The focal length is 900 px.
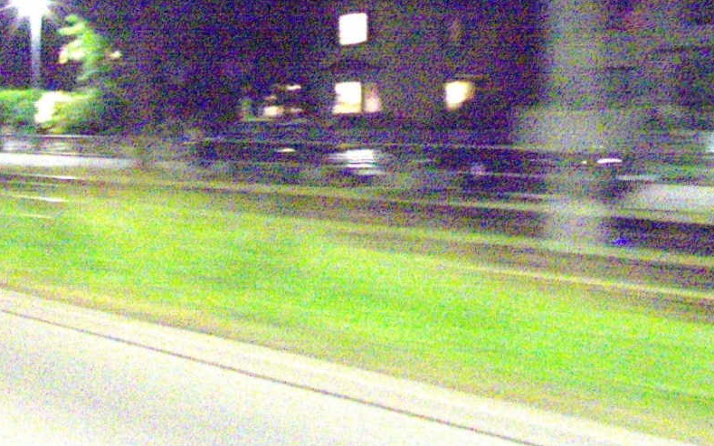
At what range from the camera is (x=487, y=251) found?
10807 mm

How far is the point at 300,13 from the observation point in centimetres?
3559

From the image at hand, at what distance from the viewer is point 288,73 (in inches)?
1300

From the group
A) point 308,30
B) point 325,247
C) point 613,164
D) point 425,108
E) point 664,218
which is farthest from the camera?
point 425,108

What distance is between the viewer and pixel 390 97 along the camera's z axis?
122 ft

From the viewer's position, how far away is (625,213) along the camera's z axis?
616 inches

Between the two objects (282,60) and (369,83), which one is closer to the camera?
(282,60)

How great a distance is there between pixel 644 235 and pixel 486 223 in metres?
2.34

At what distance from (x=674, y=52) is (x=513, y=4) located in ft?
67.7

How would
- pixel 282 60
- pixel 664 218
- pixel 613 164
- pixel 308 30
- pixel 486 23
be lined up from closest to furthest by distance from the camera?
pixel 613 164 < pixel 664 218 < pixel 282 60 < pixel 308 30 < pixel 486 23

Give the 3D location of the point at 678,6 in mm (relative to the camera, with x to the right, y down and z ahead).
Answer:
(10544, -6945, 29912)

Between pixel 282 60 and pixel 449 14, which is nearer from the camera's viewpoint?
pixel 282 60

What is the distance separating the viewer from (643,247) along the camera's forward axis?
10.8 m

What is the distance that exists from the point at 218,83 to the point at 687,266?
1002 inches

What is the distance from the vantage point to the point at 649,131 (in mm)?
30950

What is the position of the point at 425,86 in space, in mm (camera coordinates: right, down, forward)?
(2966, -5778, 39069)

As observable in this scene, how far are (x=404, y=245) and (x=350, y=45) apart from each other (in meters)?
31.1

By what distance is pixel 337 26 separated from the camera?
3848 cm

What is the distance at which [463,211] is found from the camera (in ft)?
49.9

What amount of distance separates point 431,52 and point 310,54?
17.4ft

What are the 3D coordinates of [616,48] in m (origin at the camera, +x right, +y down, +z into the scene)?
(8.89, -5.85, 31.26)

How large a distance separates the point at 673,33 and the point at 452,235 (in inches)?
830
